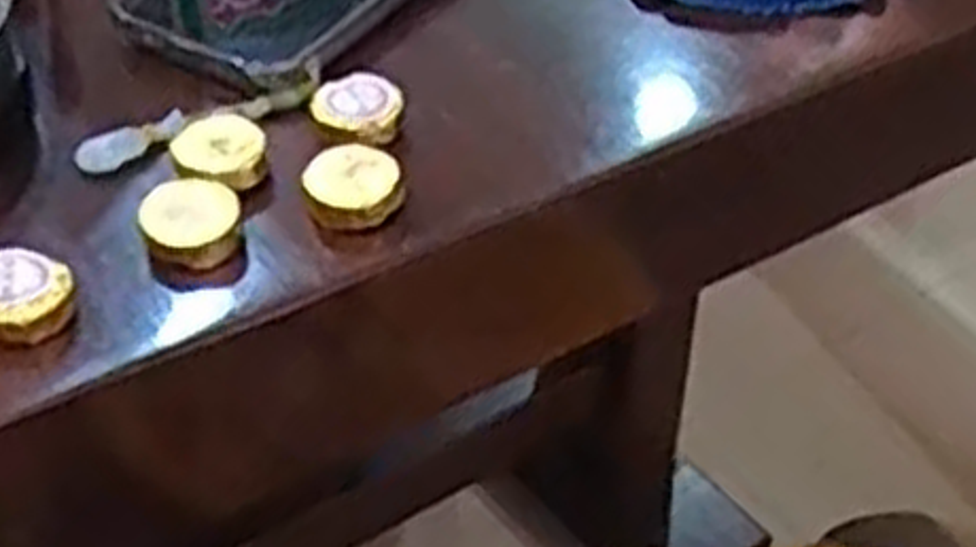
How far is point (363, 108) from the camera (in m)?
0.49
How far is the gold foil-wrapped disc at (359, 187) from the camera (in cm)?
47.7
